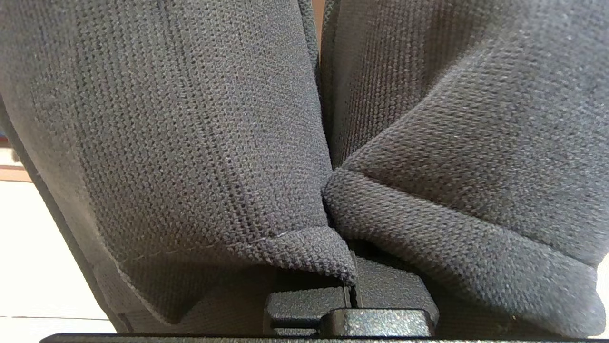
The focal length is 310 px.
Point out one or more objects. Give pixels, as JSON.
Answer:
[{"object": "grey-blue slippers", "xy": [190, 143]}]

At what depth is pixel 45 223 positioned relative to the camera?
2.793 feet
